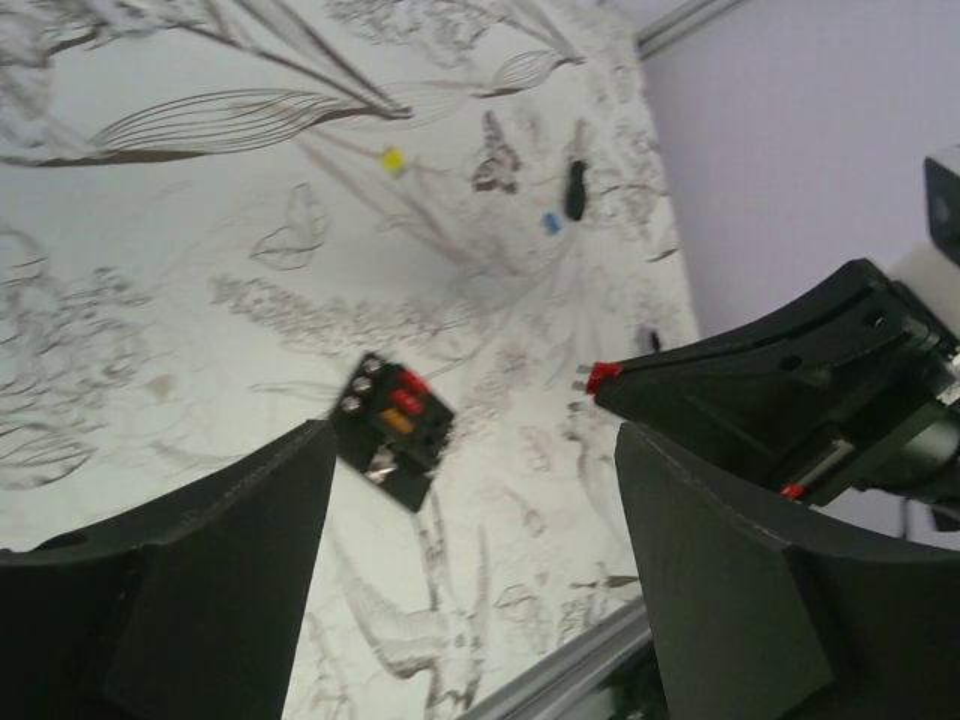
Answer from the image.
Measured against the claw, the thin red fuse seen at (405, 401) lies left.
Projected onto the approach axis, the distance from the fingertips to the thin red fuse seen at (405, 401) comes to 128 millimeters.
